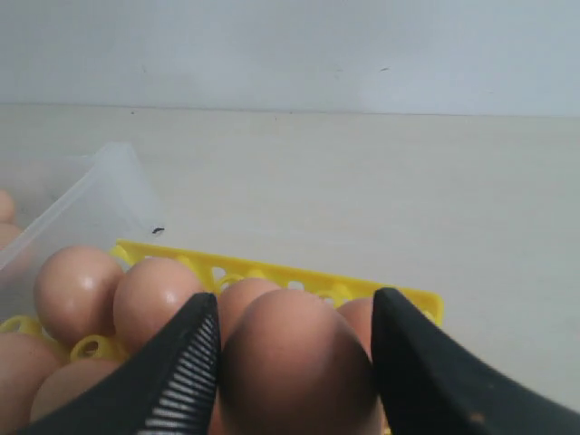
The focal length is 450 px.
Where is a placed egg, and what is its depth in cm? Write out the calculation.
Location: (79, 276)
Endpoints: (68, 345), (84, 245)
Apparent span = sqrt((84 - 68)^2 + (345 - 245)^2) = 101 px
Actual span ≈ 4.7 cm
Distance = focal length * actual span / apparent span = 450 * 4.7 / 101 = 20.9 cm
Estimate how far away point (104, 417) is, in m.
0.07
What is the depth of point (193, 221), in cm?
33.2
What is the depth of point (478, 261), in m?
0.27
